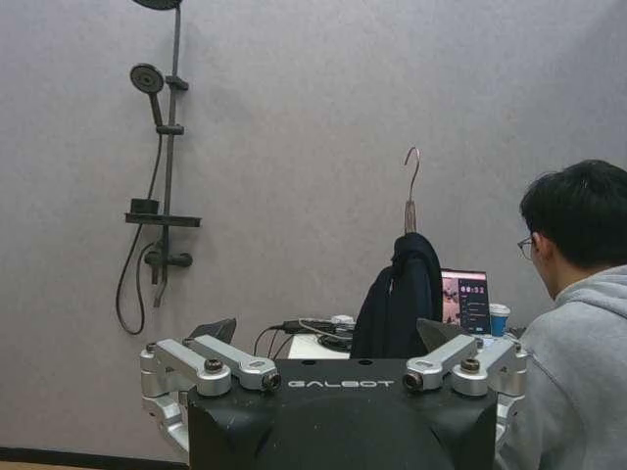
The z-distance from the camera to the point at (x=566, y=111) is 1.5 metres.
The depth at the point at (x=335, y=79) is 1.5 metres.
Between the point at (x=203, y=145) and the point at (x=594, y=228), the one that lies farther from the camera is the point at (x=203, y=145).
Relative to the camera, the point at (x=57, y=19) sits at a depth of 1.6 metres.
The point at (x=172, y=33) sits 1.6 metres from the camera.
The point at (x=341, y=177) is at a depth of 1.6 metres.
